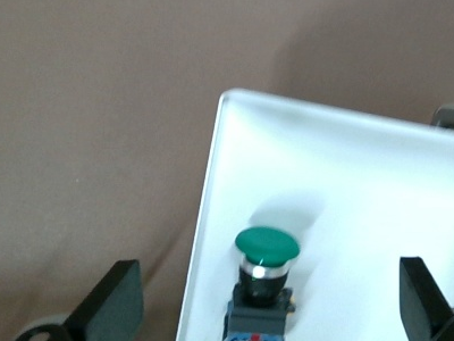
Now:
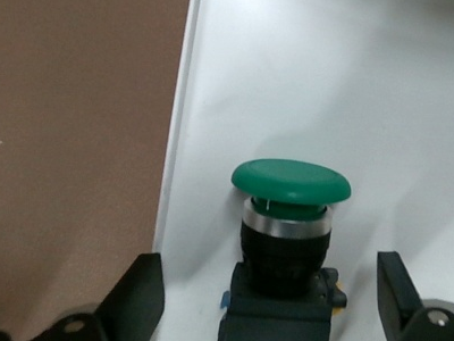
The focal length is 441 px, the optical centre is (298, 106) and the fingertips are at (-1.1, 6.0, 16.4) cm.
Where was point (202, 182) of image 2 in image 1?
[216, 237]
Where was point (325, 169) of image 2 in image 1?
[286, 237]
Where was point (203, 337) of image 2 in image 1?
[215, 325]
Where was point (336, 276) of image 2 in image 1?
[291, 293]
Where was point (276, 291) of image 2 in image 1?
[257, 303]
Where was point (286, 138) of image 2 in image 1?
[266, 213]
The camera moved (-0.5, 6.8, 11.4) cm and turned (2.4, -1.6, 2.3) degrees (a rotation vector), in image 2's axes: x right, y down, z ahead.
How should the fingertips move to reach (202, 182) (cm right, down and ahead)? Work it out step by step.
Same point in image 1: (216, 237)
Lens distortion: small
Corrected for the turn = (216, 237) rotated by (-2.4, 1.6, -2.3) degrees = (233, 260)
Shift in y = 260 - 182 = 78 px
Pixels from centre = 260 - 106 = 154 px
Depth = (focal length * move down - pixels from centre * move ahead) / shift = (441 * 6.8 - 154 * 11.4) / 78 = (2998.8 - 1755.6) / 78 = 1243.2 / 78 = 15.9 cm
Right of the camera = (x - centre x) * depth / focal length = (202 - 298) * 15.9 / 441 = -3.5 cm
Down from the camera = (y - centre y) * depth / focal length = (182 - 106) * 15.9 / 441 = 2.7 cm
Offset = (right, down, depth) - fingertips = (-3.5, 2.7, 15.9) - (-1.1, 6.0, 16.4) = (-2.4, -3.3, -0.5) cm
Between the fingers? no
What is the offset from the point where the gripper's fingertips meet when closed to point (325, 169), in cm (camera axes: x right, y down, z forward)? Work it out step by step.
Same point in image 1: (286, 237)
Lens distortion: small
Corrected for the turn = (286, 237) rotated by (-2.4, 1.6, -2.3) degrees = (304, 257)
Shift in y = 257 - 169 = 88 px
Pixels from centre = 257 - 106 = 151 px
Depth = (focal length * move down - pixels from centre * move ahead) / shift = (441 * 6.8 - 151 * 11.4) / 88 = (2998.8 - 1721.4) / 88 = 1277.4 / 88 = 14.5 cm
Right of the camera = (x - centre x) * depth / focal length = (325 - 298) * 14.5 / 441 = 0.9 cm
Down from the camera = (y - centre y) * depth / focal length = (169 - 106) * 14.5 / 441 = 2.1 cm
Offset = (right, down, depth) - fingertips = (0.9, 2.1, 14.5) - (-1.1, 6.0, 16.4) = (2.0, -3.9, -1.9) cm
Between the fingers? no
